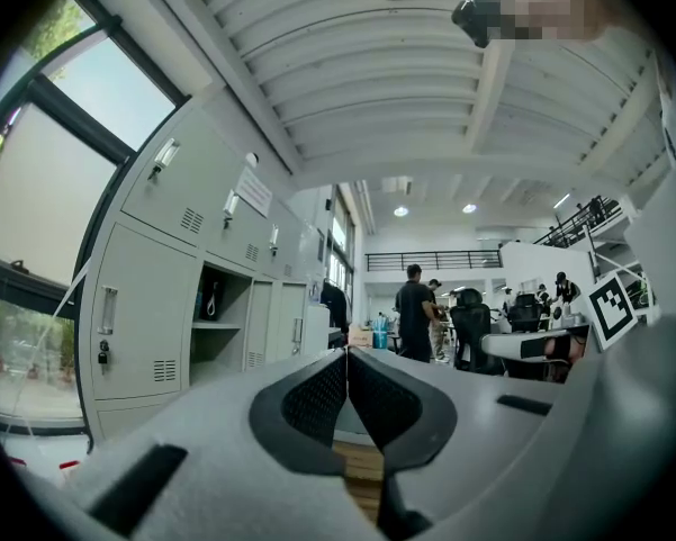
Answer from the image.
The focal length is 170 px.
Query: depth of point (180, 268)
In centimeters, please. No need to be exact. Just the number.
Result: 40
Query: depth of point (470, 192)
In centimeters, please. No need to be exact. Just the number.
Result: 426
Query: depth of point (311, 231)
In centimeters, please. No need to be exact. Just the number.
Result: 136
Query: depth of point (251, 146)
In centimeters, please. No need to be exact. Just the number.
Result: 115
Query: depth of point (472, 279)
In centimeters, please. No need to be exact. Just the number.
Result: 522
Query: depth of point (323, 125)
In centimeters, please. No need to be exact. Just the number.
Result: 135
